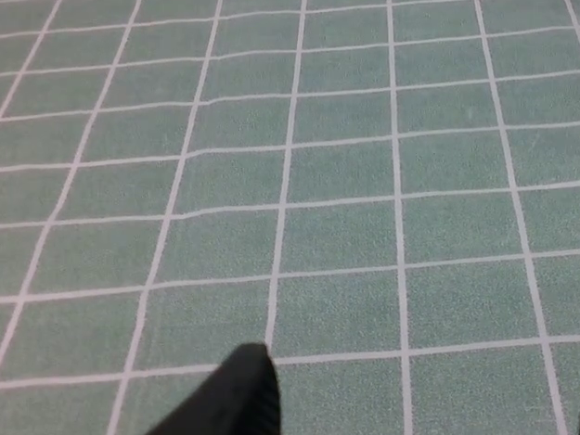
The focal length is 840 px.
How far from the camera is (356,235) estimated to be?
1.085ft

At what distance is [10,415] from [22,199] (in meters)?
0.113

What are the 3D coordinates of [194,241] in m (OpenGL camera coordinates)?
(-0.038, -0.010, -0.344)

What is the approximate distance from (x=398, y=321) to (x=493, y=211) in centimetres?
6.6

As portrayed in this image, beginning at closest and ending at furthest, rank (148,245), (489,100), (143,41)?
(148,245) < (489,100) < (143,41)

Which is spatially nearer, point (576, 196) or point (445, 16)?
point (576, 196)

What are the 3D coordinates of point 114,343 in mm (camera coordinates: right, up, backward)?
(-61, -45, -312)

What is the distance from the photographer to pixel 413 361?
0.929 ft

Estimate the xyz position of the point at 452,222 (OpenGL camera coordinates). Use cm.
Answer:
(6.4, -0.2, -32.7)

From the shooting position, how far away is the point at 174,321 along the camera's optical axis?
315 millimetres

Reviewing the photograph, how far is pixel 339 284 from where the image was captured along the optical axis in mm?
314

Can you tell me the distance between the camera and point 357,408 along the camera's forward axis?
0.899ft

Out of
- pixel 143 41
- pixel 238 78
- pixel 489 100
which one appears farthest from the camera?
pixel 143 41

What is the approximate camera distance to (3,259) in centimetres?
35.5

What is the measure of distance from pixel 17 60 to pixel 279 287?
23.2 cm

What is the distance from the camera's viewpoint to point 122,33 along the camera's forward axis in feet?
1.553

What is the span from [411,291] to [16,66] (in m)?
0.266

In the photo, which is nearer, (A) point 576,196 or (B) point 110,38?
(A) point 576,196

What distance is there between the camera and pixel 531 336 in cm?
28.1

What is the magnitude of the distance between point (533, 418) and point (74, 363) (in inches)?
6.25

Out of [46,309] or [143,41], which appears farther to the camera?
[143,41]

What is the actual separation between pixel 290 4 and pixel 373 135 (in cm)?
13.3

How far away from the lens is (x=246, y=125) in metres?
0.395
